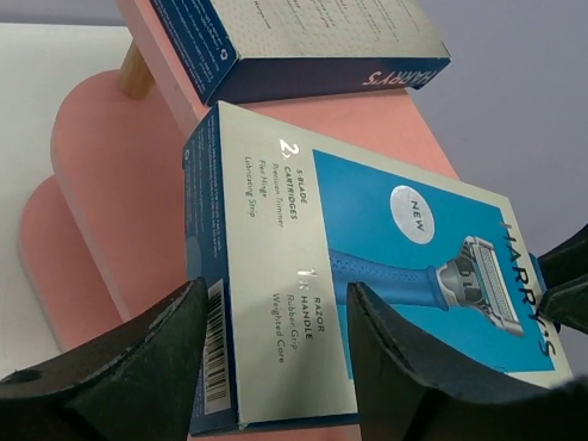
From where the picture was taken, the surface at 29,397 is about 5.3 cm away.
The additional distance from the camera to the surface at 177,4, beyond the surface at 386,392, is 12.1 cm.
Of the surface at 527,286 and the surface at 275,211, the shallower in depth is the surface at 275,211.
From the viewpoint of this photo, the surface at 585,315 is 23.3 cm away.
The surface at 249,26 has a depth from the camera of 20.3 cm.
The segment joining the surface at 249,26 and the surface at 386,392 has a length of 16.8 cm.
